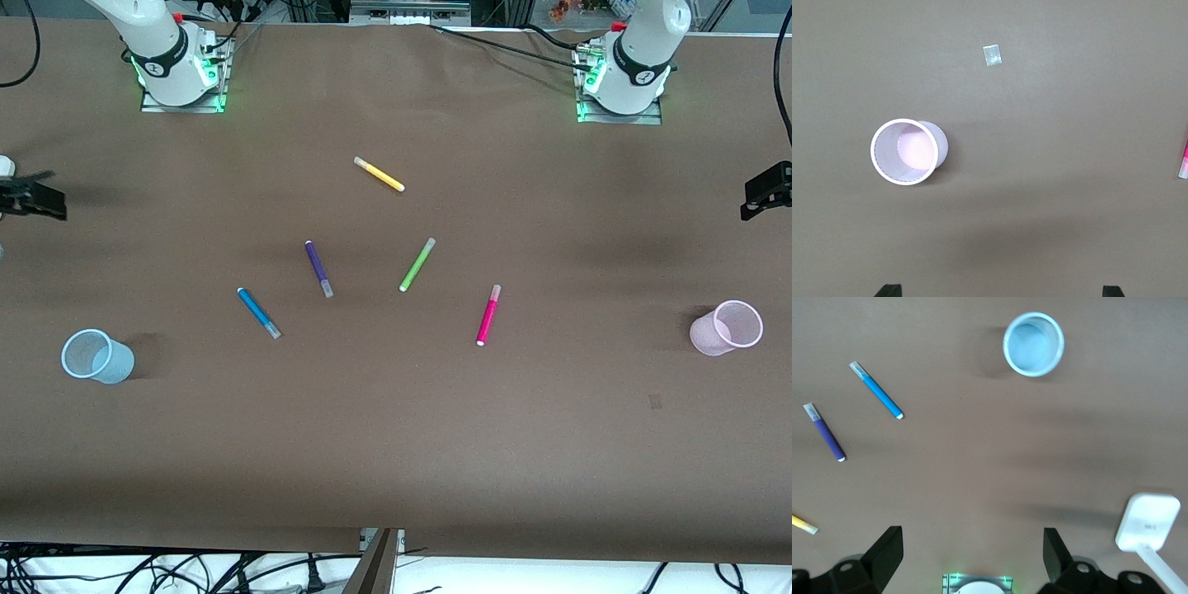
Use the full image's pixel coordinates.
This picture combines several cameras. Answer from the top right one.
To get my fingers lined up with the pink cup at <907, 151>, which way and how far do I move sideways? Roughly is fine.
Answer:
18 centimetres left.
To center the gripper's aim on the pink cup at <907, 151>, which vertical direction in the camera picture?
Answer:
Up.
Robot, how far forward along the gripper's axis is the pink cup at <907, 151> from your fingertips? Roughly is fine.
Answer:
38 centimetres.
